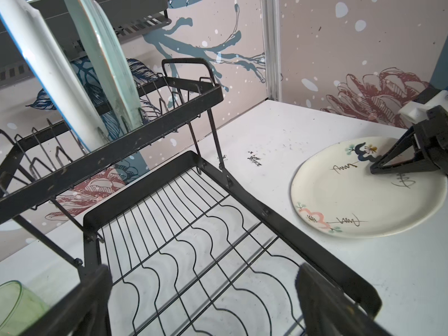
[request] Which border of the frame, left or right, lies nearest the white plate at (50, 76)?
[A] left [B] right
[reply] [A] left
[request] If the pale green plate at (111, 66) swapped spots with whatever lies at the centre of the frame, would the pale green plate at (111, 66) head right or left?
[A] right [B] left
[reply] [A] right
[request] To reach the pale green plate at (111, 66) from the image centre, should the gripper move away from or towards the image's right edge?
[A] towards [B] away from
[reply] [B] away from
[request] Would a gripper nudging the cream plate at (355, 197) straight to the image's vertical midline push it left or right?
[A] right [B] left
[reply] [B] left
